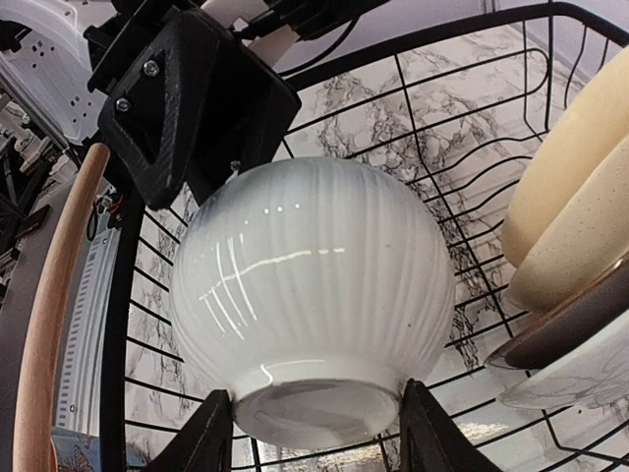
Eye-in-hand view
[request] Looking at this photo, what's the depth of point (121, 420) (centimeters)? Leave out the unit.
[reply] 14.6
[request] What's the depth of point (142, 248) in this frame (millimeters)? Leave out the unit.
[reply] 451
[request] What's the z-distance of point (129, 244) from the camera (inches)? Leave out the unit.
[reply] 8.5
